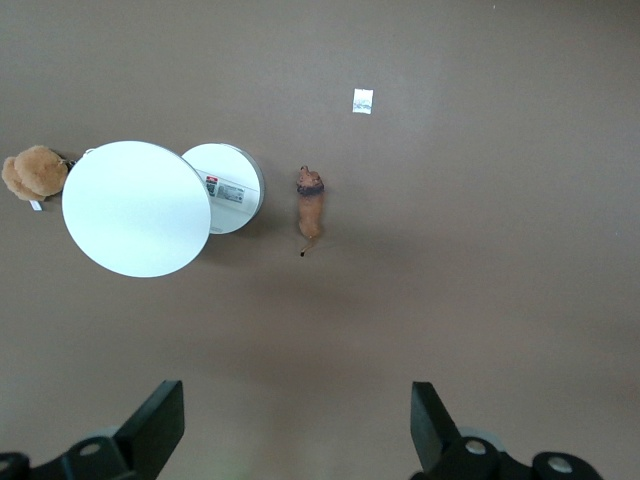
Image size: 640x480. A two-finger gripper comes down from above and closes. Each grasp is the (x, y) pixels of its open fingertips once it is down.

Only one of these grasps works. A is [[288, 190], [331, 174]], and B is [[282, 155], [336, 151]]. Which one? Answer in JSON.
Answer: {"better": "A", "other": "misses"}

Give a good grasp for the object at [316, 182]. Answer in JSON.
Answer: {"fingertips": [[285, 190], [337, 188]]}

